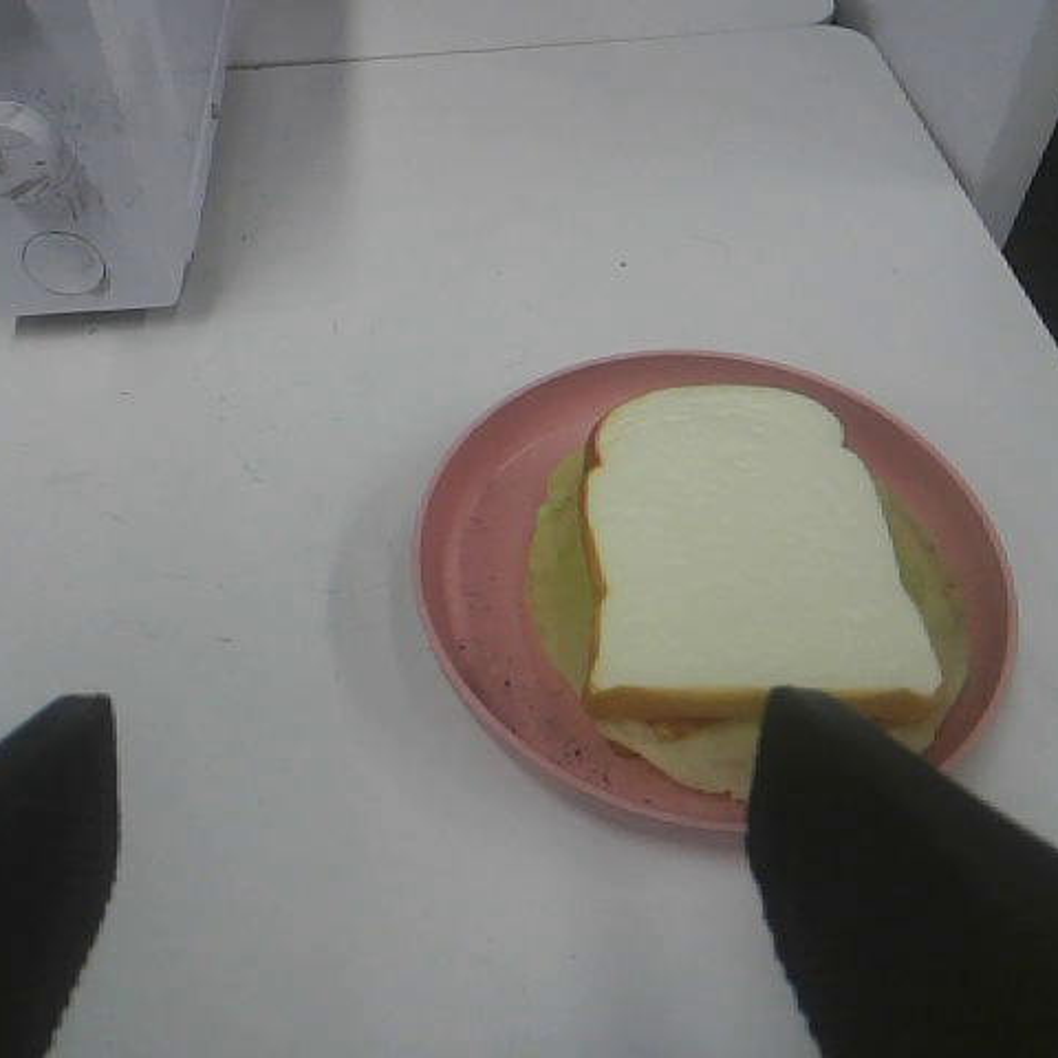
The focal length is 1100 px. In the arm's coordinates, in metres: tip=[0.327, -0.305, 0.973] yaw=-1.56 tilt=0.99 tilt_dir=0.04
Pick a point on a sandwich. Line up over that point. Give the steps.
Sandwich: pixel (748, 554)
Where the gripper would land: below the image
Error right in the image ≈ 0.101 m
Error up in the image ≈ 0.152 m
Image right, in the arm's axes = (cos(yaw), sin(yaw)) = (cos(-1.56), sin(-1.56)) = (0.011, -1.000)
Image up, in the arm's axes = (-sin(yaw), cos(yaw)) = (1.000, 0.011)
Move = error right · image right + error up · image up = 0.101 · (0.011, -1.000) + 0.152 · (1.000, 0.011) = (0.153, -0.099) m
Target = tip + move = (0.327, -0.305) + (0.153, -0.099) = (0.480, -0.404) m
Distance to move = √(0.153² + (-0.099)²) = 0.182 m
Lined up to begin with (within 0.02 m)? 0.182 ≥ 0.02, so no
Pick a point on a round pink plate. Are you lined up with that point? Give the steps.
Round pink plate: pixel (479, 554)
Where the gripper would land: below the image
Error right in the image ≈ 0.012 m
Error up in the image ≈ 0.186 m
Image right, in the arm's axes = (cos(yaw), sin(yaw)) = (cos(-1.56), sin(-1.56)) = (0.011, -1.000)
Image up, in the arm's axes = (-sin(yaw), cos(yaw)) = (1.000, 0.011)
Move = error right · image right + error up · image up = 0.012 · (0.011, -1.000) + 0.186 · (1.000, 0.011) = (0.186, -0.010) m
Target = tip + move = (0.327, -0.305) + (0.186, -0.010) = (0.513, -0.315) m
Distance to move = √(0.186² + (-0.010)²) = 0.186 m
Lined up (within 0.02 m)? 0.186 ≥ 0.02, so no
